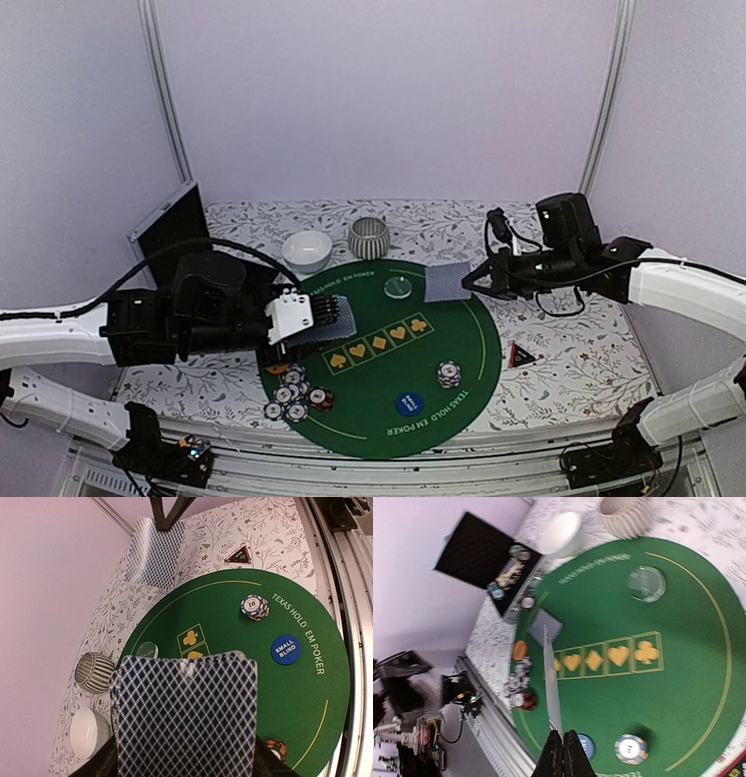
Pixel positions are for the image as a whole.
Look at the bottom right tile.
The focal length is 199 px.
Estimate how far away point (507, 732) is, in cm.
42.5
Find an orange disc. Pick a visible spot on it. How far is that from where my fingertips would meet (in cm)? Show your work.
Where the fingertips would meet: at (563, 738), depth ≈ 9.3 cm
Orange disc: at (520, 650), depth ≈ 45.8 cm
Ahead = object depth − fingertip depth = 45.8 − 9.3 = 36.5 cm
Right of the fingertips ≈ -9.6 cm
Down from the fingertips ≈ -1.8 cm
Distance = √(ahead² + right² + down²) = √(36.5² + (-9.6)² + (-1.8)²) = 37.8 cm
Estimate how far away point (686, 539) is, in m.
0.258
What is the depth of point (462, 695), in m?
0.547
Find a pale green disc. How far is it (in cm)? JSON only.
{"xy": [646, 584], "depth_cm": 28.5}
